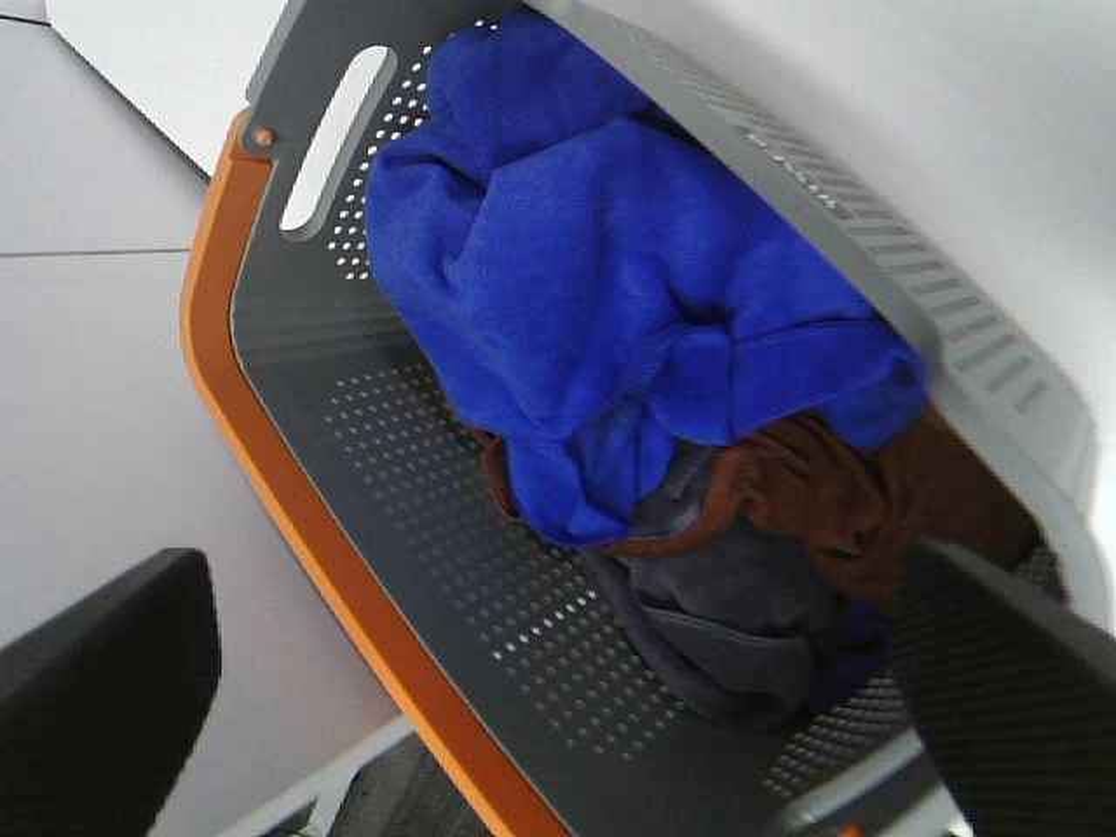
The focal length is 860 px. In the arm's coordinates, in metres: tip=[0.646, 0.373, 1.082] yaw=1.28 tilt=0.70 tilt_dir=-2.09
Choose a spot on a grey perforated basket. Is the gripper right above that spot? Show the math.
Grey perforated basket: at (478, 619)
Where the gripper would land: (1004, 351)
Gap right in the picture ≈ -0.206 m
Gap up in the picture ≈ -0.156 m
Picture right, in the arm's axes = (cos(yaw), sin(yaw)) = (cos(1.28), sin(1.28)) = (0.287, 0.958)
Picture up, in the arm's axes = (-sin(yaw), cos(yaw)) = (-0.958, 0.287)
Move = gap right × picture right + gap up × picture up = -0.206 × (0.287, 0.958) + (-0.156) × (-0.958, 0.287) = (0.090, -0.242) m
Target = tip + move = (0.646, 0.373) + (0.090, -0.242) = (0.736, 0.131) m
Distance to move = √(0.090² + (-0.242)²) = 0.258 m
Lined up (within 0.02 m)? 0.258 ≥ 0.02, so no
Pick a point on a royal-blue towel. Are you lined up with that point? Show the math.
Royal-blue towel: at (611, 304)
Where the gripper would land: (1004, 351)
Gap right in the picture ≈ -0.171 m
Gap up in the picture ≈ 0.003 m
Picture right, in the arm's axes = (cos(yaw), sin(yaw)) = (cos(1.28), sin(1.28)) = (0.287, 0.958)
Picture up, in the arm's axes = (-sin(yaw), cos(yaw)) = (-0.958, 0.287)
Move = gap right × picture right + gap up × picture up = -0.171 × (0.287, 0.958) + 0.003 × (-0.958, 0.287) = (-0.052, -0.163) m
Target = tip + move = (0.646, 0.373) + (-0.052, -0.163) = (0.594, 0.210) m
Distance to move = √((-0.052)² + (-0.163)²) = 0.171 m
Lined up (within 0.02 m)? 0.171 ≥ 0.02, so no
